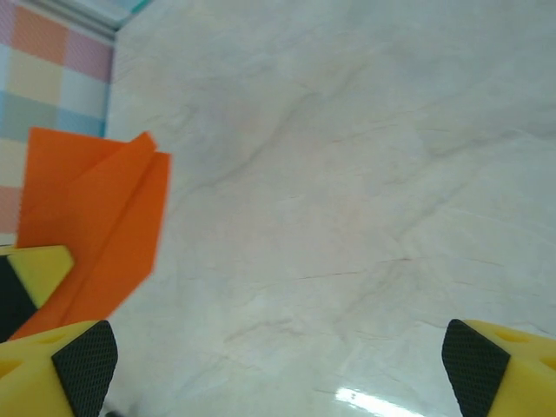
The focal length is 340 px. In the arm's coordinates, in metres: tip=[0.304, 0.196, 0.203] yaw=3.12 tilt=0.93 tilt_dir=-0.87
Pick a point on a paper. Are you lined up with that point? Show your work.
Paper: at (104, 217)
Spot straight below the gripper: (463, 297)
Error right in the picture ≈ -0.183 m
Error up in the picture ≈ 0.058 m
Picture right, in the arm's axes = (cos(yaw), sin(yaw)) = (cos(3.12), sin(3.12)) = (-1.000, 0.022)
Picture up, in the arm's axes = (-sin(yaw), cos(yaw)) = (-0.022, -1.000)
Move = error right × picture right + error up × picture up = -0.183 × (-1.000, 0.022) + 0.058 × (-0.022, -1.000) = (0.182, -0.062) m
Goal = tip + move = (0.304, 0.196) + (0.182, -0.062) = (0.486, 0.134) m
Distance to move = √(0.182² + (-0.062)²) = 0.192 m
Lined up (within 0.02 m)? 0.192 ≥ 0.02, so no
